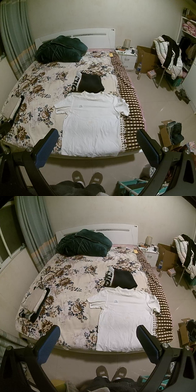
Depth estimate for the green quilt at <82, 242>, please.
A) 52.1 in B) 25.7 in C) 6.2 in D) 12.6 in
A
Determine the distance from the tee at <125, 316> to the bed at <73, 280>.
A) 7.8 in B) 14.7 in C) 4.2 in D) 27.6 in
D
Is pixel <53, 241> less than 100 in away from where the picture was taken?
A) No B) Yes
B
